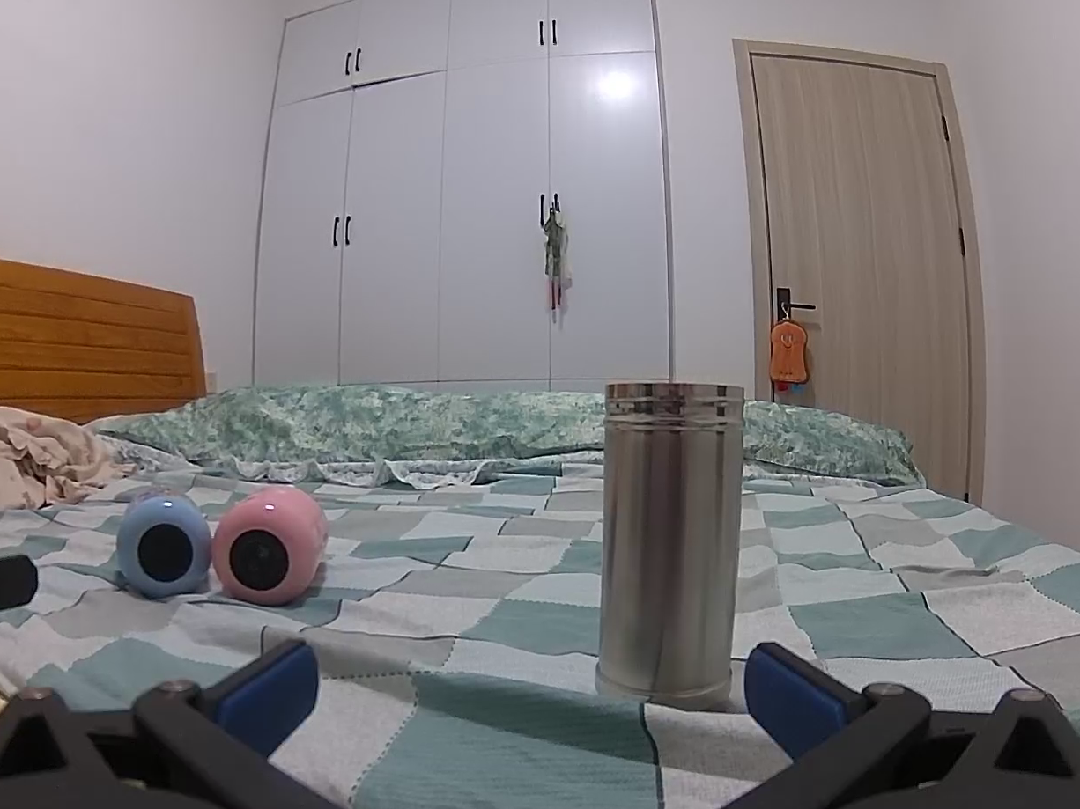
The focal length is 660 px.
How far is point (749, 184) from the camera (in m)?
2.135
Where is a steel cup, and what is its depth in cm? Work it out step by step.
Position in the image: (669, 539)
Opposite edges: (603, 543), (739, 547)
Apparent size = √((739 − 603)² + (547 − 543)²) = 136 px
Physical size ≈ 5.9 cm
Depth = focal length × physical size ÷ apparent size = 660 × 5.9 ÷ 136 = 28.6 cm
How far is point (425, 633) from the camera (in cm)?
37.7
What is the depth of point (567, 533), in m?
0.698
